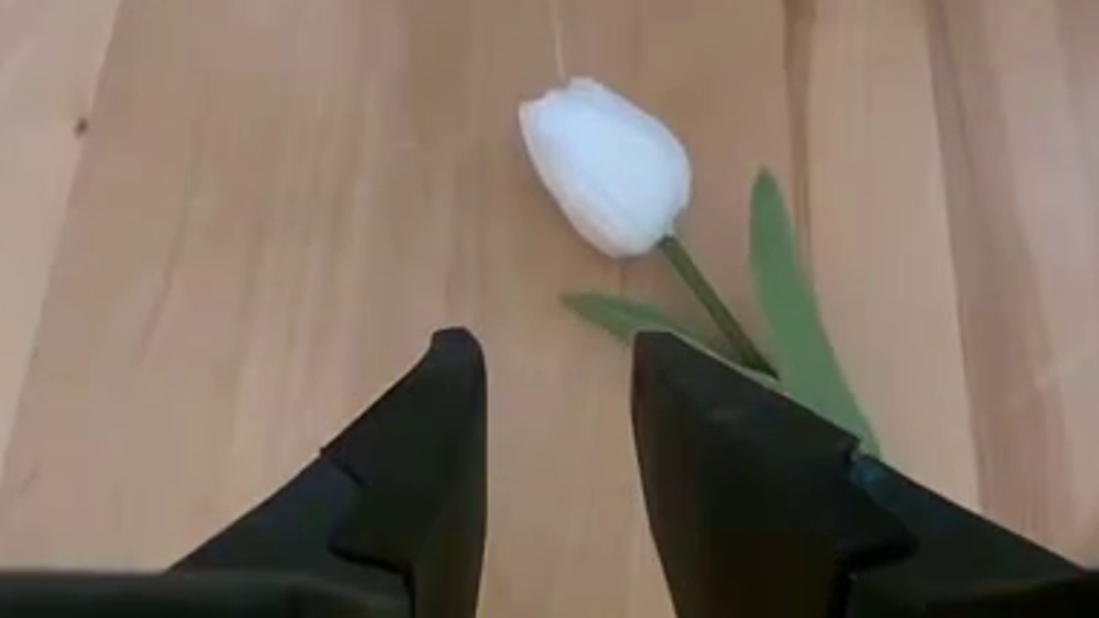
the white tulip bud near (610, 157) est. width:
3 centimetres
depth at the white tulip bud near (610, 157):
22 centimetres
